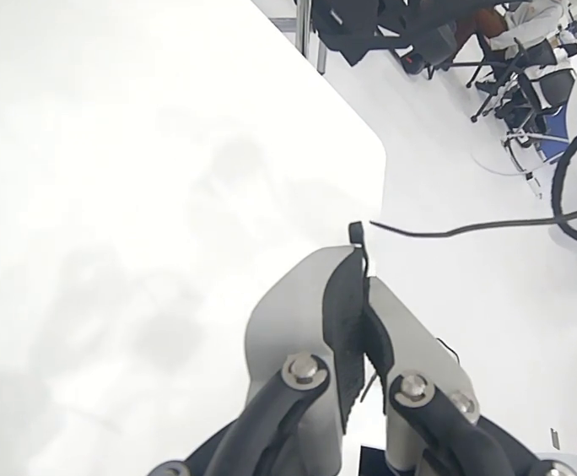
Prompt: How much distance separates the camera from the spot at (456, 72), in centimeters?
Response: about 355.4 cm

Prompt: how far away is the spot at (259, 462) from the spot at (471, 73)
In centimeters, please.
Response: about 423.1 cm

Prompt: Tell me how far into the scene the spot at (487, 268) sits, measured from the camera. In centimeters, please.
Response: about 252.9 cm

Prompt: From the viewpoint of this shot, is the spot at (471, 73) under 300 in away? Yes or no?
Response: yes

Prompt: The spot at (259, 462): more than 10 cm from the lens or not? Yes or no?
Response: no

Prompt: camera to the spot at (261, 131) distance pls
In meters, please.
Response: about 0.463 m

